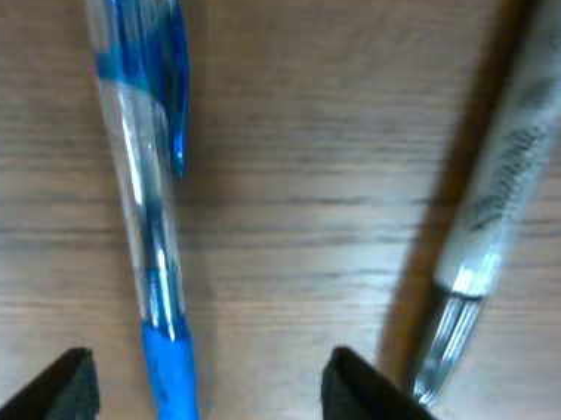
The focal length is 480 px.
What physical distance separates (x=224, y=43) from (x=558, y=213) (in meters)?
0.10

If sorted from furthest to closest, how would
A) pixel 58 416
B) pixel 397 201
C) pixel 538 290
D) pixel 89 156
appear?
pixel 538 290
pixel 397 201
pixel 89 156
pixel 58 416

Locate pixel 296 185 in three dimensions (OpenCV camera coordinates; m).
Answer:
(0.003, -0.005, 0.107)

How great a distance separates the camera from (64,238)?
0.330 feet

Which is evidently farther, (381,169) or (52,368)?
(381,169)

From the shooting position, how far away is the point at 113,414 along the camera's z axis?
0.13 m

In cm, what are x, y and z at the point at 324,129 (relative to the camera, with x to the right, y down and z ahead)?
(0.9, -1.7, 10.2)

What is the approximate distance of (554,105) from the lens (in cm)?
10.0

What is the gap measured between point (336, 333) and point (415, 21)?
80mm

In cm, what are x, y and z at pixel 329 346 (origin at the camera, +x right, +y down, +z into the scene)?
(1.3, 3.8, 13.6)

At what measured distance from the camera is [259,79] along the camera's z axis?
93 millimetres

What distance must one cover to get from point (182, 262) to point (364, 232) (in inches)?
1.72

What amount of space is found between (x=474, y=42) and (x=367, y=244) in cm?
5.0

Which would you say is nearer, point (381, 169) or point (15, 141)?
point (15, 141)

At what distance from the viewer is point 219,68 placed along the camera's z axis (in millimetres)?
90

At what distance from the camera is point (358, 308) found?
0.428ft

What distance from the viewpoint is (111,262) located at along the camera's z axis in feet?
0.35

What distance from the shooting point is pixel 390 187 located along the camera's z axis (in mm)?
113

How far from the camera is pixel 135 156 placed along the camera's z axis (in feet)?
0.29

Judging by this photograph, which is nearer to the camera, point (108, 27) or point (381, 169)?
point (108, 27)

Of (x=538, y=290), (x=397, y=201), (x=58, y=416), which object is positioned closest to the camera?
(x=58, y=416)

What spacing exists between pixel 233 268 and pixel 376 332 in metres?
0.05

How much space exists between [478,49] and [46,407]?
10.1 centimetres
